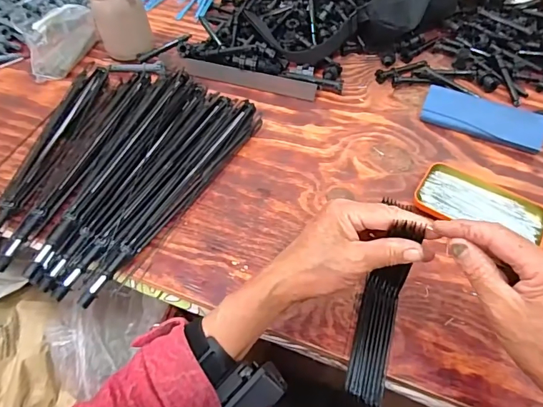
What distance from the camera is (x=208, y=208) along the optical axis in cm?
54.4

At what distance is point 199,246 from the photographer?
1.692 feet

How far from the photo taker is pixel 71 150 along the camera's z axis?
1.923 feet

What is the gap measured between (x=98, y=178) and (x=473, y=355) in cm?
45.4

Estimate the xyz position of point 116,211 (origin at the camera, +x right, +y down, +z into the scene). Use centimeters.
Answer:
(-18.1, 0.8, 52.1)

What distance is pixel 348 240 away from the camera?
14.58 inches

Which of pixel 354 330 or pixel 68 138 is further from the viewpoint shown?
pixel 68 138

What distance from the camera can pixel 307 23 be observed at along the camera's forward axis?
0.699m

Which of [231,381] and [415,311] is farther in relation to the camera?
[415,311]

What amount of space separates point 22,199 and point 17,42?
1.201 ft

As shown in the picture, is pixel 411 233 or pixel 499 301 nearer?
pixel 499 301

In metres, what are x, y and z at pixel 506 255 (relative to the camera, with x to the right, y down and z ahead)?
(0.177, 0.039, 0.323)

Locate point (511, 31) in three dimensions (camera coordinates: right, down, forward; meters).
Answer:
(0.392, -0.281, 0.663)

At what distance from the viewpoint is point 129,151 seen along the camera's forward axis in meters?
0.554

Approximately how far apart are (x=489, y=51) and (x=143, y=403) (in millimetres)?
661

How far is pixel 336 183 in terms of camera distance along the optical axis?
555 millimetres

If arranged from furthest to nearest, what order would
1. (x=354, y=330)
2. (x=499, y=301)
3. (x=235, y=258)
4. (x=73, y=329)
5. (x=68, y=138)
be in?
(x=73, y=329), (x=68, y=138), (x=235, y=258), (x=354, y=330), (x=499, y=301)

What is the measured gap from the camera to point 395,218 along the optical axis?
369 millimetres

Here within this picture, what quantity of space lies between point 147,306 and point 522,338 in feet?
1.917

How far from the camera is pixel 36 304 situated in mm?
782

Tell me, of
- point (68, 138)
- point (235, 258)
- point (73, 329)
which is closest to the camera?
point (235, 258)

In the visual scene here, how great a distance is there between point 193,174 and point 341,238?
260 mm

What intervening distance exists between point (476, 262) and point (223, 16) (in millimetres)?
636
